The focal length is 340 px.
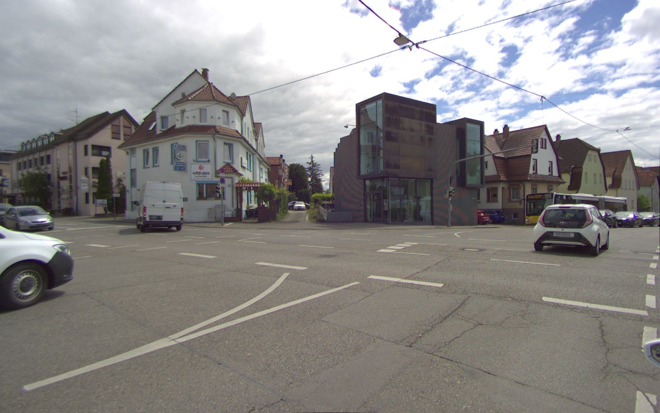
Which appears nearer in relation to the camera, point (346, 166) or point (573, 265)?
point (573, 265)

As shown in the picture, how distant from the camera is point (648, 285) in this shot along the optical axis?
5.84 meters

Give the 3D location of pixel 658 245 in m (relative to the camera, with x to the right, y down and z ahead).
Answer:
(10.74, 1.16, 11.14)

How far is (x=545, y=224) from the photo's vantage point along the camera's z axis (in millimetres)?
9963

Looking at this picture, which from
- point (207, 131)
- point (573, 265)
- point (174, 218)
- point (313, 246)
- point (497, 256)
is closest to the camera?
point (573, 265)

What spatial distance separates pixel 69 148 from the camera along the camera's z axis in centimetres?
4562

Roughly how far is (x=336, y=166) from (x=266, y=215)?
10.9m

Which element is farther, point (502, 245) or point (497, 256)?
point (502, 245)

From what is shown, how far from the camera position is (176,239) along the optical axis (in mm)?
12409

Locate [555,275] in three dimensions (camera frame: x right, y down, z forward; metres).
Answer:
(4.32, 1.24, 6.55)

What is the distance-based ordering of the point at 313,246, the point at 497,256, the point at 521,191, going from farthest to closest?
the point at 521,191, the point at 313,246, the point at 497,256

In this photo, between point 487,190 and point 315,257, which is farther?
point 487,190

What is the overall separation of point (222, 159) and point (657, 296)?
96.0ft

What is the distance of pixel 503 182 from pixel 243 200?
29.3 m

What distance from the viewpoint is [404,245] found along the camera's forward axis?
1070cm

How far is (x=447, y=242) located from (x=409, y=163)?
1691 cm

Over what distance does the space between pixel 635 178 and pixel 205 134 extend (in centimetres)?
7733

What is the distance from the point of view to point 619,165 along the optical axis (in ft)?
180

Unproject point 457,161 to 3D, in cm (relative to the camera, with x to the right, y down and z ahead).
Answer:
(1179, -433, 3202)

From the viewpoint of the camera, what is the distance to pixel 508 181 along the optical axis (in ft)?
128

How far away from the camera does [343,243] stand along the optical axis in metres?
11.3

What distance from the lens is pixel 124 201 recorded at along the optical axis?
34.9 metres

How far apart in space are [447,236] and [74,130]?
52.6m
